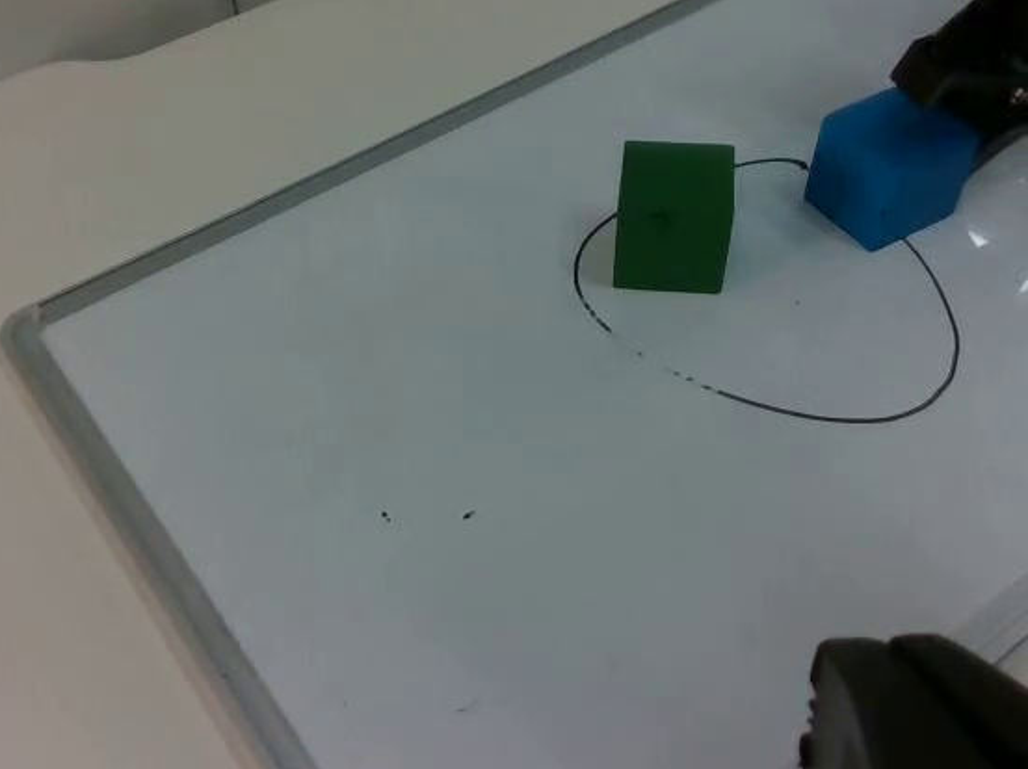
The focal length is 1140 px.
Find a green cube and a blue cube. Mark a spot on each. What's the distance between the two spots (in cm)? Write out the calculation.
Green cube: pixel (673, 218), depth ≈ 50.4 cm
Blue cube: pixel (889, 166), depth ≈ 51.1 cm
Offset in the image plane ≈ 10.0 cm
Depth offset = 51.1 - 50.4 = 0.7 cm
Distance = sqrt(offset in the image plane^2 + depth offset^2) = sqrt(10.0^2 + 0.7^2) = 10.0 cm
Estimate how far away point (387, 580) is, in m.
0.44
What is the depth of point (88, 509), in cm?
47.6
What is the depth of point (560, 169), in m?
0.60
